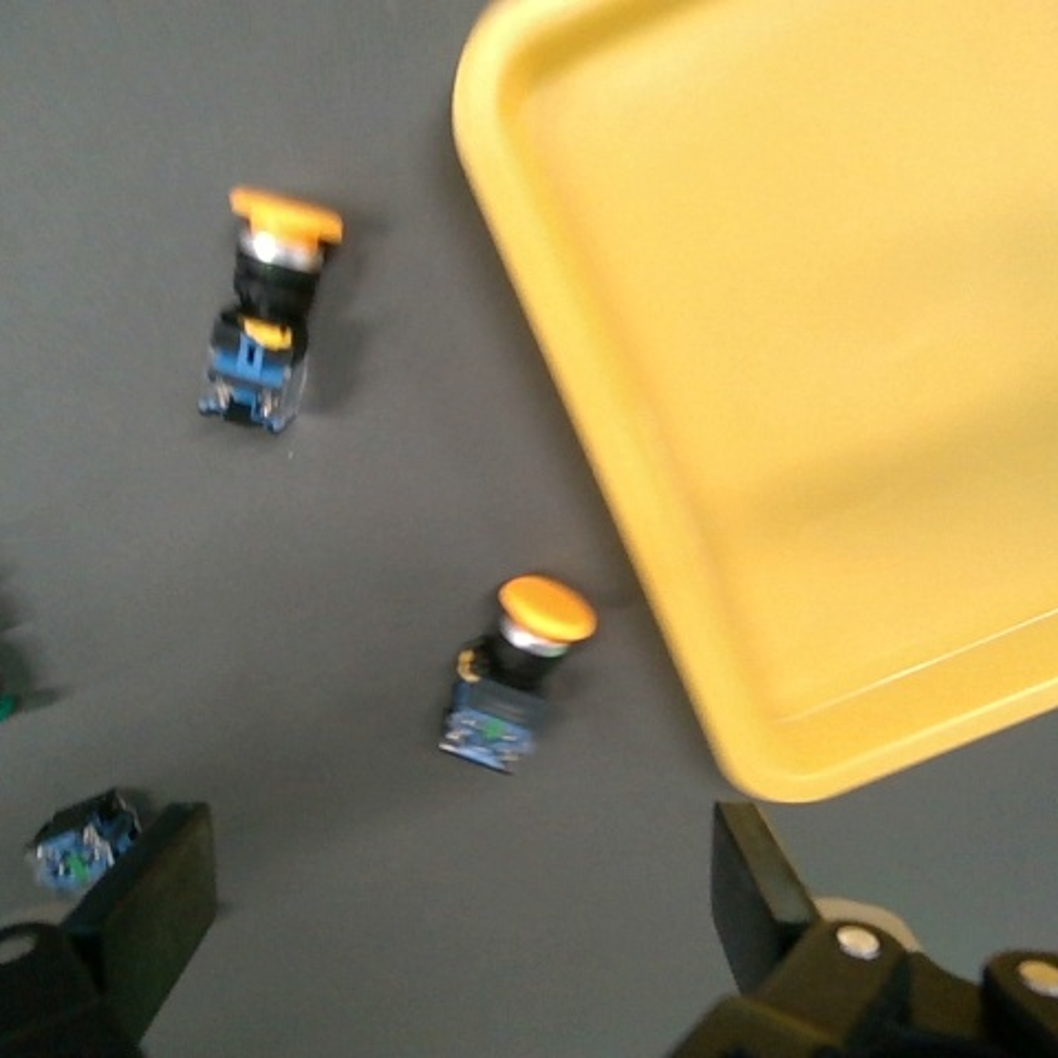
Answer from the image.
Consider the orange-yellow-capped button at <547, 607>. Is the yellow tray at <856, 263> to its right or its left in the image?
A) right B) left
A
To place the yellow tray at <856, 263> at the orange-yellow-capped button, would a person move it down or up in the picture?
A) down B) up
A
